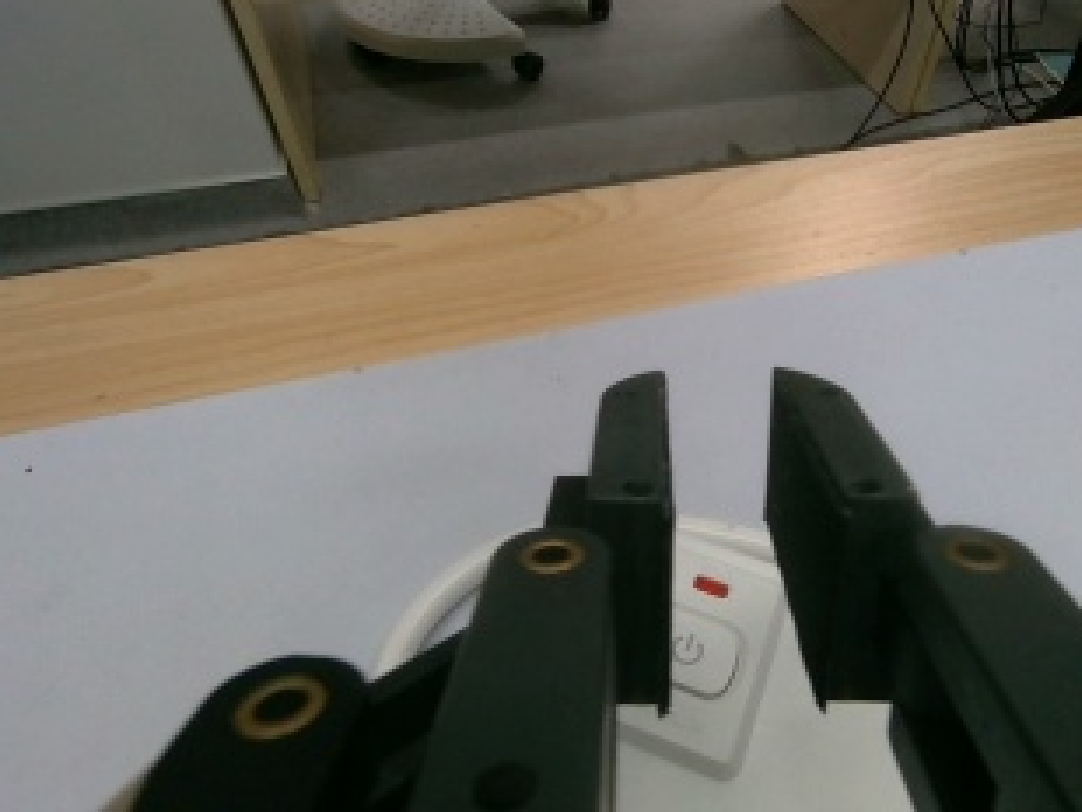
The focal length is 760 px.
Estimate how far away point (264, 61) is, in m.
1.133
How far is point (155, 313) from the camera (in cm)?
26.0
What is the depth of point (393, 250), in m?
0.286
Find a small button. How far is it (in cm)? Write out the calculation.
Pixel: (705, 642)
Endpoints: (705, 617), (705, 694)
Size in the image = 694 - 617 = 77 px
Physical size: about 1.4 cm
Depth = focal length * physical size / size in the image = 760 * 1.4 / 77 = 13.8 cm
